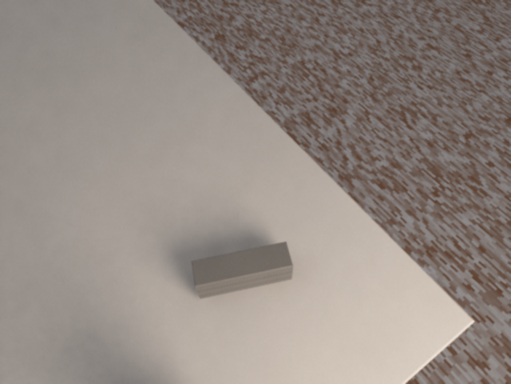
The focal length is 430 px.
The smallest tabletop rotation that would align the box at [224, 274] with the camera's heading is 81 degrees.
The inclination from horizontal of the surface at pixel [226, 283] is 88 degrees.
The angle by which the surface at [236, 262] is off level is 0 degrees.
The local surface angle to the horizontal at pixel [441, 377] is 0 degrees.
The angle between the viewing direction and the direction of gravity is 33 degrees.
